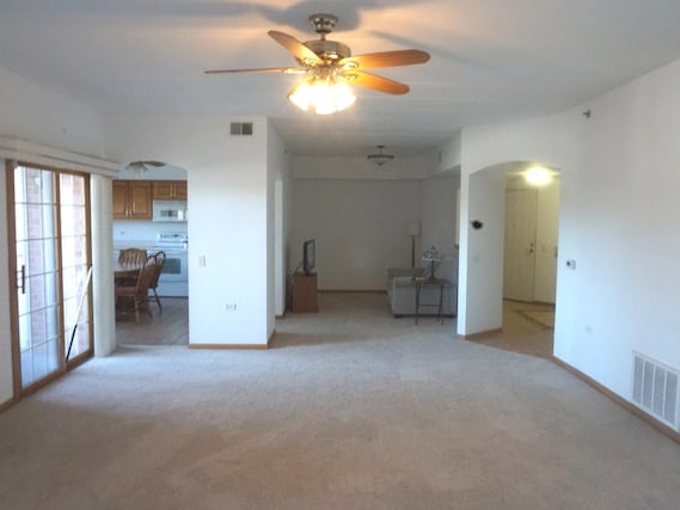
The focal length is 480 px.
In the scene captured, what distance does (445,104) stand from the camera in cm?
478

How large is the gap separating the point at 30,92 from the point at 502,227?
5.50 metres

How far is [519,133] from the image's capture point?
17.8 feet

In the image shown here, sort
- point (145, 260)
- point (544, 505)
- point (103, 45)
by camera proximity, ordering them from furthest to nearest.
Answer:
point (145, 260), point (103, 45), point (544, 505)

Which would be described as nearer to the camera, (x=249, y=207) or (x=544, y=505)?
(x=544, y=505)

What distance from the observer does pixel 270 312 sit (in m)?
6.06

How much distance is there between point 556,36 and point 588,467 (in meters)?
2.75

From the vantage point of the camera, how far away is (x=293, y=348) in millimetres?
5739

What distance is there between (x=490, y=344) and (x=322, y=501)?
381 centimetres

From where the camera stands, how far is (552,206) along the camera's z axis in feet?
27.9

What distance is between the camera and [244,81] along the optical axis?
4.05m

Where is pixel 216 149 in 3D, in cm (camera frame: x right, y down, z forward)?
(-143, -122, 558)

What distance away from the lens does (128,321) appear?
7.10 metres

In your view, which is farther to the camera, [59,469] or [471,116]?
[471,116]

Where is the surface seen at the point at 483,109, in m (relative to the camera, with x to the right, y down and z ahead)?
(1.51, -1.53, 4.96)

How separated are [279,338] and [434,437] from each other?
3.11 meters

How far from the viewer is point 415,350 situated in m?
5.64

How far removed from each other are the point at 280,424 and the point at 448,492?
1423 mm

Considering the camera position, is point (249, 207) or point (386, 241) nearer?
point (249, 207)

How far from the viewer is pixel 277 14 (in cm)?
271

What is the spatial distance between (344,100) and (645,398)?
3.27 metres

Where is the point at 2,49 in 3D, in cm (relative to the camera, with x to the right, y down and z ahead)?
(-237, -145, 342)

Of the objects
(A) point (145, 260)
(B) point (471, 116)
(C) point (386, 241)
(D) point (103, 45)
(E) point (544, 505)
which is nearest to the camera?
(E) point (544, 505)
